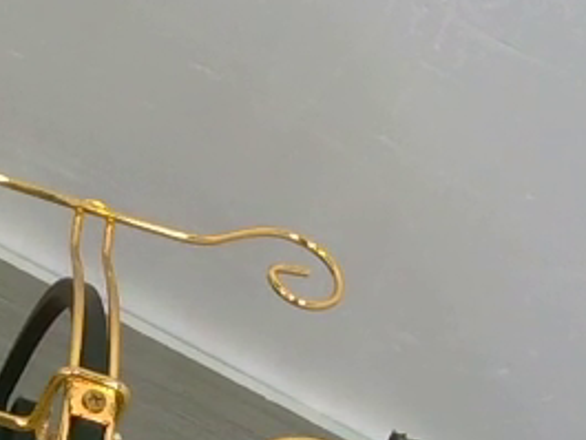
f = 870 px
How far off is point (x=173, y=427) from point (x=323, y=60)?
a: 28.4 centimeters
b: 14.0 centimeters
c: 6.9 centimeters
a
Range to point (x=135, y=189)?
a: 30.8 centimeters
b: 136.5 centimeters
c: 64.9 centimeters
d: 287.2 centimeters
c
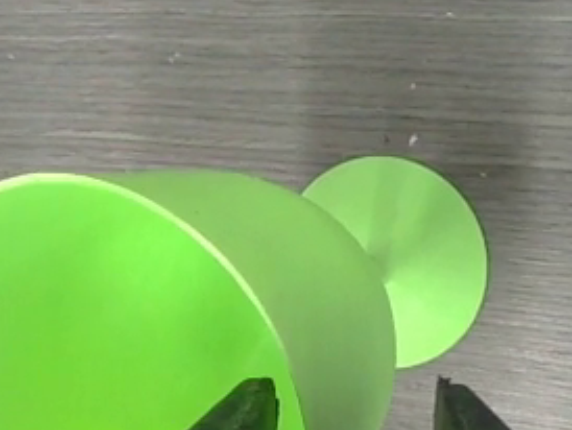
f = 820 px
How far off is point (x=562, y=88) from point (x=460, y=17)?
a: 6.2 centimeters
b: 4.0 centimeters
b
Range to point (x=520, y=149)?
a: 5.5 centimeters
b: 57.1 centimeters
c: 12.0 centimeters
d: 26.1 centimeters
d
